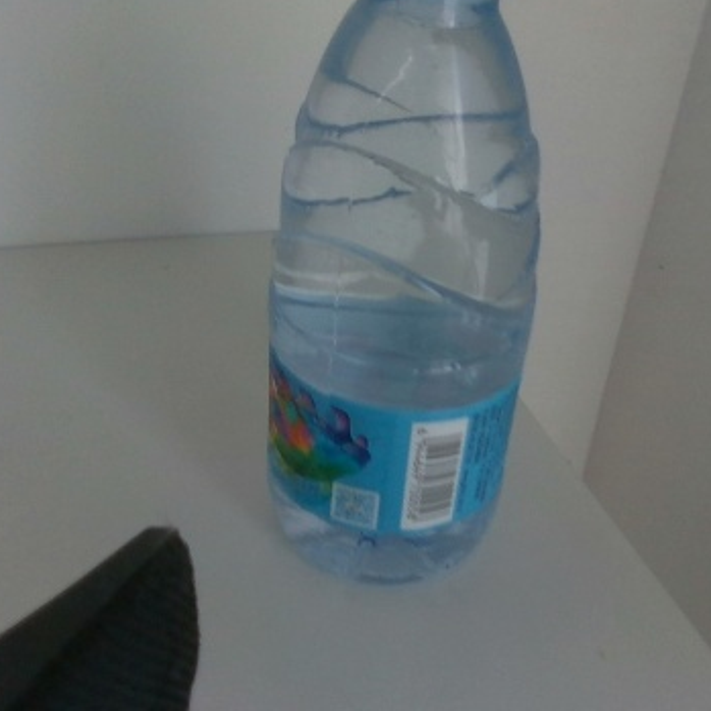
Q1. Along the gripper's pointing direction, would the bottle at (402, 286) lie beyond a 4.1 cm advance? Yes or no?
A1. Yes

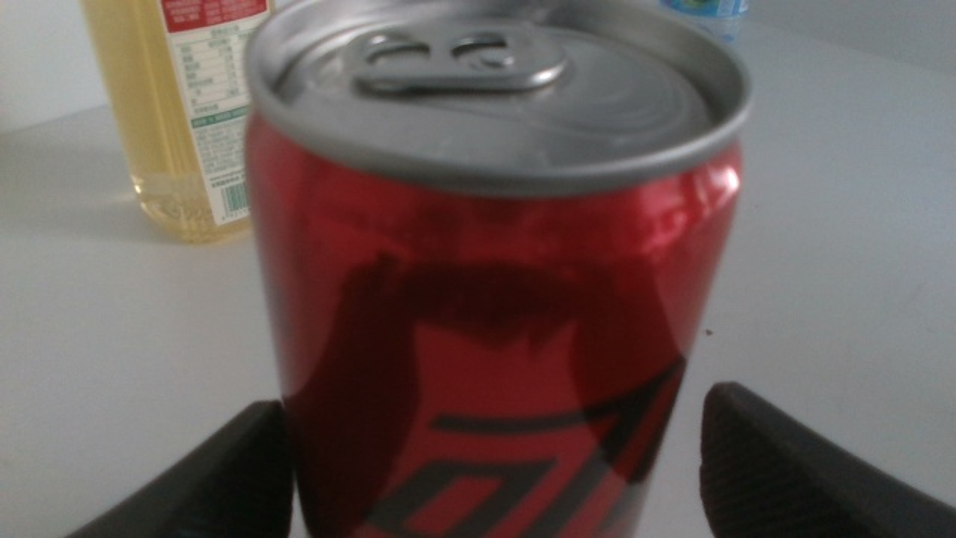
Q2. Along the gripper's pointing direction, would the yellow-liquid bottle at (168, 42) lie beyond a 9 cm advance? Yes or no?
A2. Yes

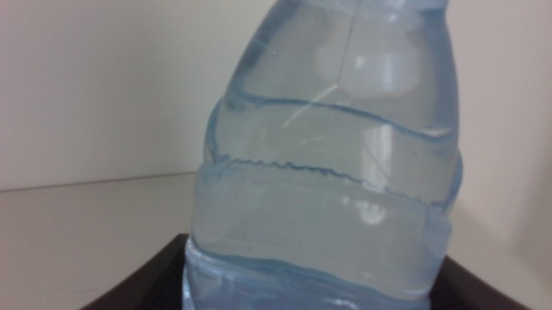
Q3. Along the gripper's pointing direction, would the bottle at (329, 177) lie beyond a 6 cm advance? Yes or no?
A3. Yes

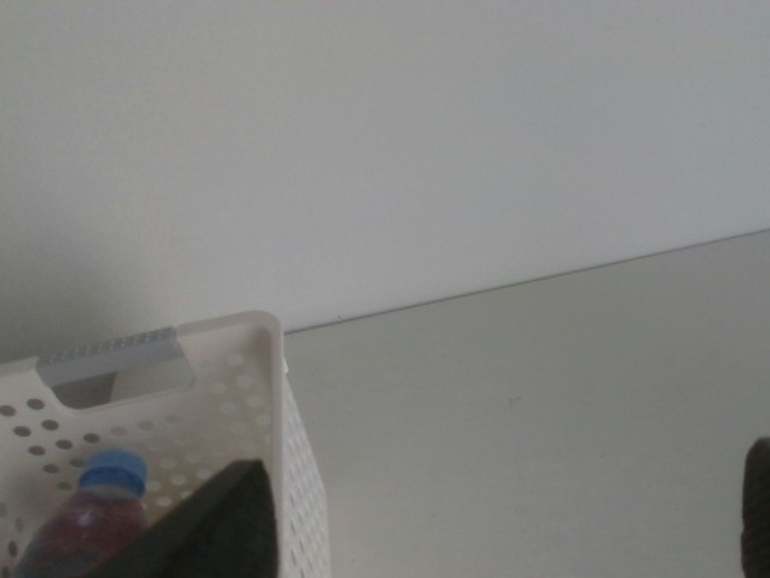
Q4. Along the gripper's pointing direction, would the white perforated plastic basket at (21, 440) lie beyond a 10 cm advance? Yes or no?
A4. Yes

